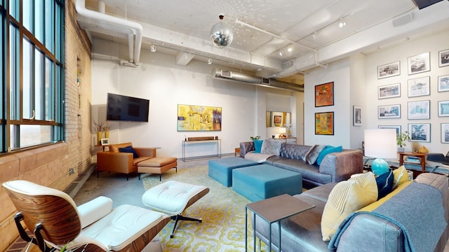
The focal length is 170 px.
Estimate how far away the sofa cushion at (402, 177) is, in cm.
146.3
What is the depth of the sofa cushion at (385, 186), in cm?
136.6
